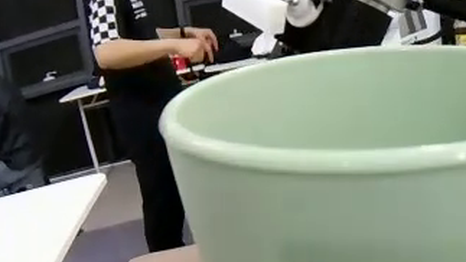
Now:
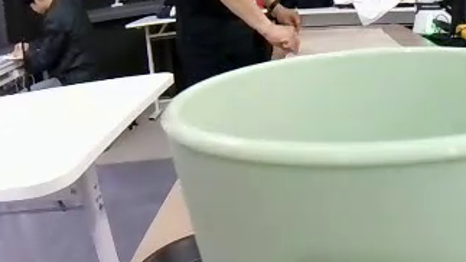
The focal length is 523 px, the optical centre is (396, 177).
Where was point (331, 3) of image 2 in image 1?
[249, 54]
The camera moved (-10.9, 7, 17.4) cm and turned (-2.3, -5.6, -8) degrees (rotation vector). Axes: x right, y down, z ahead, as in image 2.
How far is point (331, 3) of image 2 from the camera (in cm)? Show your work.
Match in image 1: (249, 54)
Lens distortion: too large to triangulate
Estimated depth ≈ 378.1 cm
